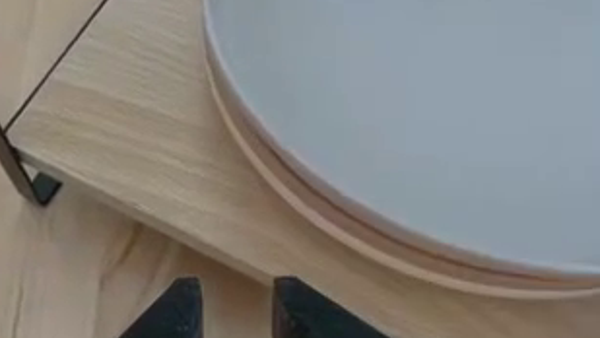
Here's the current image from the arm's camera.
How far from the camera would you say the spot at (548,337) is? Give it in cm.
It's about 19.4 cm away.

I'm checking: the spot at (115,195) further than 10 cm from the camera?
yes

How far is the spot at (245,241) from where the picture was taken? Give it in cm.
The spot at (245,241) sits about 19.0 cm away.

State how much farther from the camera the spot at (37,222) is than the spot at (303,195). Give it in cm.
I'd say 4.9 cm.

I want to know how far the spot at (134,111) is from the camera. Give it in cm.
Somewhere near 20.8 cm.

